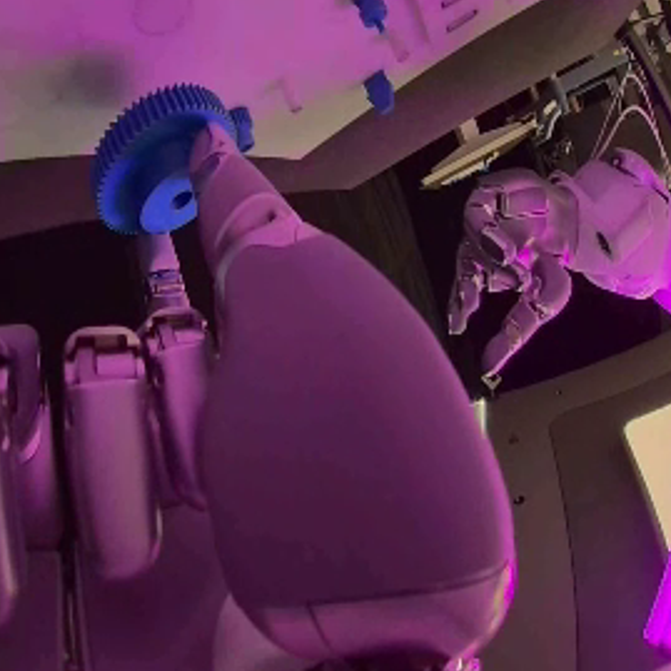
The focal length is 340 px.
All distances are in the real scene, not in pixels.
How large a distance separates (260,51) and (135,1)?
77 millimetres

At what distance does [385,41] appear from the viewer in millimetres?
194

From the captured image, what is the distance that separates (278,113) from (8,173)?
0.596 ft

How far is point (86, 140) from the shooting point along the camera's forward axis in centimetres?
12.5

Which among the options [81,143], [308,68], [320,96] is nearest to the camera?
[81,143]

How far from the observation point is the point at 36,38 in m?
0.060

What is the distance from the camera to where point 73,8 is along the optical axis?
2.45 inches

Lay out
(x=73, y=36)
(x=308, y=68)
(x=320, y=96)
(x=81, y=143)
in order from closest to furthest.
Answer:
1. (x=73, y=36)
2. (x=81, y=143)
3. (x=308, y=68)
4. (x=320, y=96)

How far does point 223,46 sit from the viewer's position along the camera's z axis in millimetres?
125

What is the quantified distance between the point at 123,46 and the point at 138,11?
0.051 feet

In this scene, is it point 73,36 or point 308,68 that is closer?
point 73,36

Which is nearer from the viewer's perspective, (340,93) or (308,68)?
(308,68)

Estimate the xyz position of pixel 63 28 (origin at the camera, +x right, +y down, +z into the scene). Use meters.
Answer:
(-0.084, -0.082, 0.066)

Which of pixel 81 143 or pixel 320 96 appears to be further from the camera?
pixel 320 96

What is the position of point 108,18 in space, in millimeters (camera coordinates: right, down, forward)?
(-72, -88, 75)

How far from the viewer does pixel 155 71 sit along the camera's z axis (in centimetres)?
11.4

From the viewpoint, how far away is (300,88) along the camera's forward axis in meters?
0.204

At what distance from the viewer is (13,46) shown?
5.6 centimetres

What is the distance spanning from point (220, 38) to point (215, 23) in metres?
0.011

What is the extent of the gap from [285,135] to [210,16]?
16.8 centimetres

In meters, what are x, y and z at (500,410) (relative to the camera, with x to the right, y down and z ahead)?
(1.426, 0.517, 2.783)

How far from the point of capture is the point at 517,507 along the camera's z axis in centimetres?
187.3

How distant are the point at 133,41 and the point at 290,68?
0.104 m
